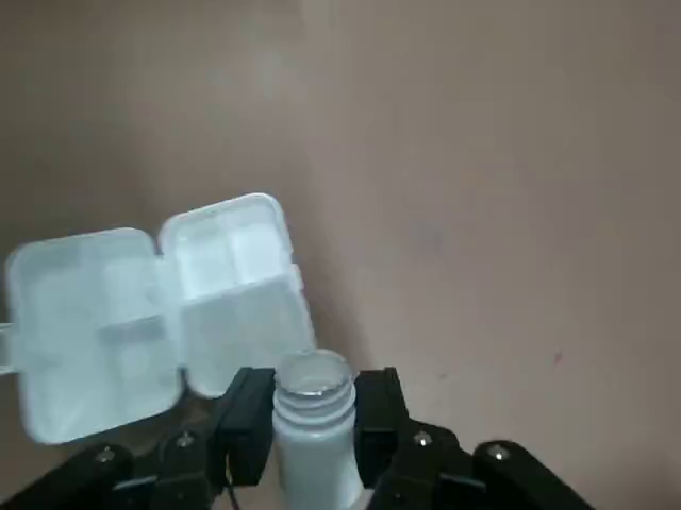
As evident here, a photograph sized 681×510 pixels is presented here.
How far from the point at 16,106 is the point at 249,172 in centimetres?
15.5

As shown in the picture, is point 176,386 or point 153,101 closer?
point 176,386

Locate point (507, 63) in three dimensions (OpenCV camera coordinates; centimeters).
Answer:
(12.0, -14.5, 30.1)

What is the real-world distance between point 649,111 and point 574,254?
0.431 ft

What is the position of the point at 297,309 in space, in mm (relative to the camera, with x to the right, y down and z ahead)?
(-26, 28, 232)

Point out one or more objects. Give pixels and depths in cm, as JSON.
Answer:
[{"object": "open white medicine box", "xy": [161, 308], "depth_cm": 23.7}]

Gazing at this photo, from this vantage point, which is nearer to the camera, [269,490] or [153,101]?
[269,490]

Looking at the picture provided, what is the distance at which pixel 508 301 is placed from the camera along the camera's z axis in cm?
27.2

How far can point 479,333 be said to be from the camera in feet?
0.875

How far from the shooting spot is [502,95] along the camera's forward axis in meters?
0.297

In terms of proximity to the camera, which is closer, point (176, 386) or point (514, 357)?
point (176, 386)

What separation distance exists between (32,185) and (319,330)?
0.663 ft

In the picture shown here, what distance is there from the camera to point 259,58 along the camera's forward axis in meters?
0.284

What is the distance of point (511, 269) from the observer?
0.905 ft

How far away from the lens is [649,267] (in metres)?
0.285

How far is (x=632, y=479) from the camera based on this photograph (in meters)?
0.260

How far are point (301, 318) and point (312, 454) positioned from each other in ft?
0.370

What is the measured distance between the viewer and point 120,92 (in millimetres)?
271
